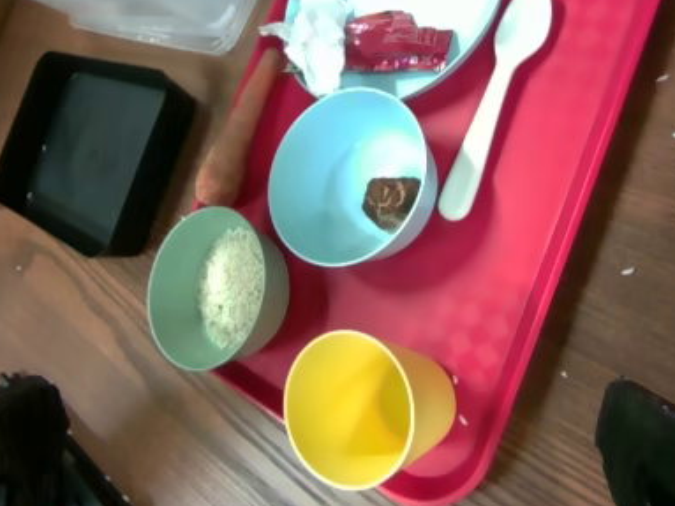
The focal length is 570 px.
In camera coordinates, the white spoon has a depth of 36.2 cm.
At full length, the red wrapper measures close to 7.8 cm.
